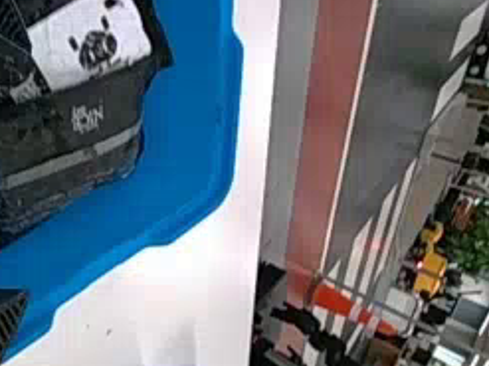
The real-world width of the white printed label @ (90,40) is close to 4 centimeters.
